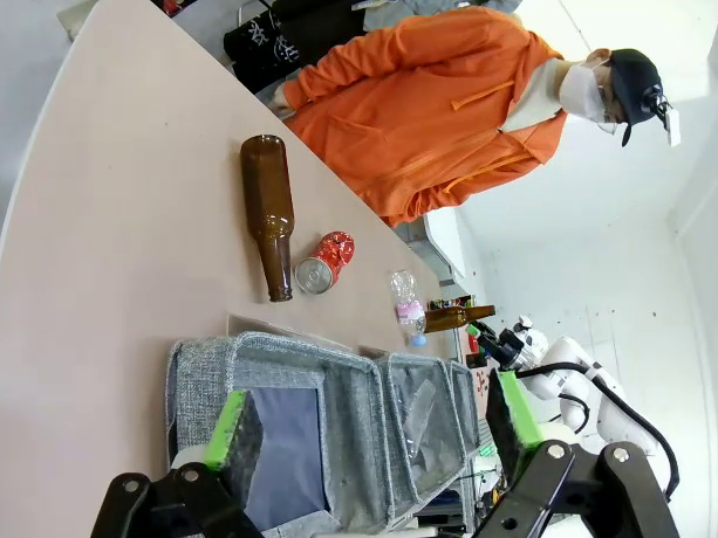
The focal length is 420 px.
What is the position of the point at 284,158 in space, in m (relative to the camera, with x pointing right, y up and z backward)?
(-0.089, 0.132, -0.491)

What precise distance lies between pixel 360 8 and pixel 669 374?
3380 millimetres

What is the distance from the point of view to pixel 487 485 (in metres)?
1.937

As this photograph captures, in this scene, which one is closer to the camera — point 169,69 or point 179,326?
point 179,326

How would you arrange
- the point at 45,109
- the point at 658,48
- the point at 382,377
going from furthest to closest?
the point at 658,48 → the point at 382,377 → the point at 45,109

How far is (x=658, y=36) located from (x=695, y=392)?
2.667 meters

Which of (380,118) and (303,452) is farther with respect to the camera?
(380,118)

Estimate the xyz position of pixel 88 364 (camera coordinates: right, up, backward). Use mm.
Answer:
(-195, -68, -257)

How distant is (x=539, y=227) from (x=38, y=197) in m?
3.811

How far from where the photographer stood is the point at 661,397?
2.687 m

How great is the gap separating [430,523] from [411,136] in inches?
79.52

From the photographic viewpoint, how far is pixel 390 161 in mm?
947

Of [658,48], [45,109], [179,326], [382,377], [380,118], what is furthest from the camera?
[658,48]

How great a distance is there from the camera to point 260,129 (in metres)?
0.546

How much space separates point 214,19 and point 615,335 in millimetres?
3613

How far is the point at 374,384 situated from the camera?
532 millimetres

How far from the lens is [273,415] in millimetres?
440

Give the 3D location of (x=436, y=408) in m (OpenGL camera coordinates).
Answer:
(0.152, -0.274, -0.794)

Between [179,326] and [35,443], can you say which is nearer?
[35,443]

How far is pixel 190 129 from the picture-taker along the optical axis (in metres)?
0.411

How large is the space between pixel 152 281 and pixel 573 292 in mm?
3691

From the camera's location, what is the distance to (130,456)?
267 millimetres

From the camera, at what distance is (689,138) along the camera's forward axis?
242.0 centimetres
